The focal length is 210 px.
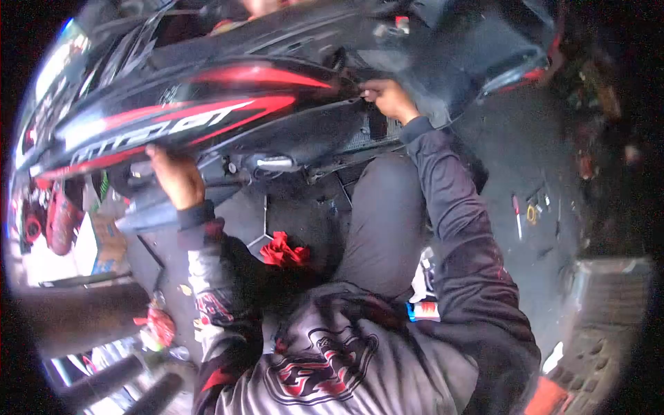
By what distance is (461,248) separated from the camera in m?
0.268

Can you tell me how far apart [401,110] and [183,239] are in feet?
1.538

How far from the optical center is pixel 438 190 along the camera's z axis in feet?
1.086

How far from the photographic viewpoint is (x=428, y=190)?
13.78 inches

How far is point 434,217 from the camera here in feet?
1.126

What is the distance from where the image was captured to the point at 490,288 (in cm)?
19.2

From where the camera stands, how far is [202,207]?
0.309 meters

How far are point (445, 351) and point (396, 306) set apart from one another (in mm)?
273

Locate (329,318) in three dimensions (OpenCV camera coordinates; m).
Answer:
(-0.010, 0.185, 0.344)

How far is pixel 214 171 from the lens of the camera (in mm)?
490

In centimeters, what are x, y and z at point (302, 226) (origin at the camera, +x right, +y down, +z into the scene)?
(-12.2, 4.8, 78.1)

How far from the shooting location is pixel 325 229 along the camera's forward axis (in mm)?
790

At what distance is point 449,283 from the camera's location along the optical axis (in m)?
0.253

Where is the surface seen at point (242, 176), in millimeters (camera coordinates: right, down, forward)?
(-264, -108, 561)

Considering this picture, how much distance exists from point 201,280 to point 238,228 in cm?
47.6
